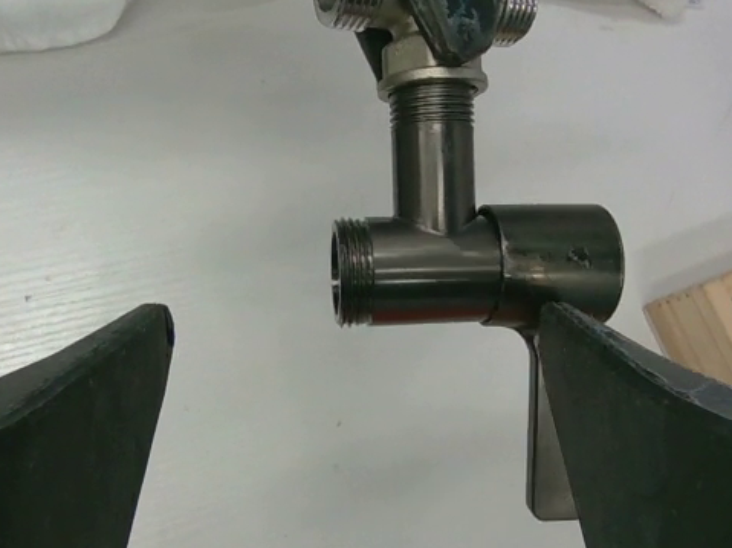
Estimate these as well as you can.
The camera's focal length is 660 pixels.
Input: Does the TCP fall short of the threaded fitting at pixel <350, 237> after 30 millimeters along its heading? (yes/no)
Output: no
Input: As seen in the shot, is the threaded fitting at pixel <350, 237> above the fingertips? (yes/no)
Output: yes
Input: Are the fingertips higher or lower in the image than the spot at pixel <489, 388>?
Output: higher
